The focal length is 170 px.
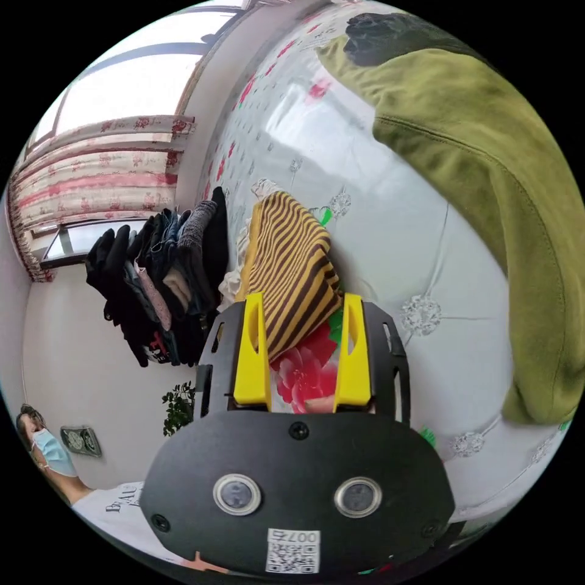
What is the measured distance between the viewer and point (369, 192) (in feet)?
0.557

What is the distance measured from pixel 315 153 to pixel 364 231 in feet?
0.592

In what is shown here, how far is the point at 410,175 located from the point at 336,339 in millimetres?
218

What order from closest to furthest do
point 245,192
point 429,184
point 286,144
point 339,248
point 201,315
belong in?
point 429,184 → point 339,248 → point 286,144 → point 245,192 → point 201,315

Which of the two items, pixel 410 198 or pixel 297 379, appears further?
pixel 297 379

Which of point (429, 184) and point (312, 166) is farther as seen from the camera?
point (312, 166)

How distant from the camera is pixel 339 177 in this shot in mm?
201

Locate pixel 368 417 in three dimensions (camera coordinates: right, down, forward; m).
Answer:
(0.025, 0.040, 0.045)

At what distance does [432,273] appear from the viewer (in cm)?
12.4

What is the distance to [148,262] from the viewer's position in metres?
0.443

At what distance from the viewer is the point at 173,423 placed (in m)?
0.914

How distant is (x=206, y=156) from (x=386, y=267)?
1904 millimetres

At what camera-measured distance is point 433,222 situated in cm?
11.8

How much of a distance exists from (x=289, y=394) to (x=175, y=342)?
2.401 ft

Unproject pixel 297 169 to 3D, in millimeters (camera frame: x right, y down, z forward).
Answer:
(9, -239, 270)

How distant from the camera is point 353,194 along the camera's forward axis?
0.619ft

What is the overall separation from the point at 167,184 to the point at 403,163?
193.5cm

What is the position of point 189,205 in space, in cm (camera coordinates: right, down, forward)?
(-113.8, -99.7, 152.7)

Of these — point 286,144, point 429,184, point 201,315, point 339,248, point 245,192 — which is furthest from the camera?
point 201,315

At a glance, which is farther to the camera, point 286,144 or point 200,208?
point 200,208

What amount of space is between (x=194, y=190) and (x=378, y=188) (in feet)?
6.424

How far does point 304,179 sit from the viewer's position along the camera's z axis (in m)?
0.256

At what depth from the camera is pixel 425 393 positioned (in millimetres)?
124
